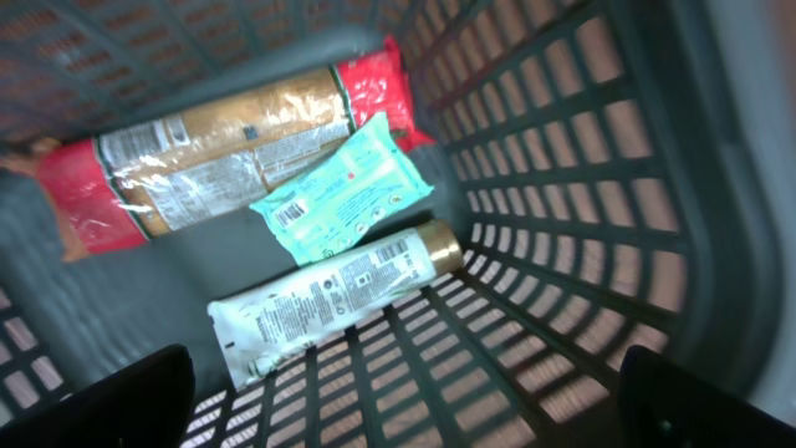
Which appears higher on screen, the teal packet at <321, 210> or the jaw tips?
The teal packet at <321, 210> is higher in the picture.
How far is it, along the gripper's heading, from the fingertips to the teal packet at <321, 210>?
Something like 23cm.
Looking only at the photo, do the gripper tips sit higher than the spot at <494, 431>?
Yes.
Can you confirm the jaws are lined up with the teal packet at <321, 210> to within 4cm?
no
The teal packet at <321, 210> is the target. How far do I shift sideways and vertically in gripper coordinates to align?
The in-plane displacement from the gripper axis to the teal packet at <321, 210> amounts to 6cm to the left and 6cm down.
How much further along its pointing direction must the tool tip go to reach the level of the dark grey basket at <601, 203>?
12cm or so.
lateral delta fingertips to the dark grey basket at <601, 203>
10cm to the right to line up with the dark grey basket at <601, 203>.
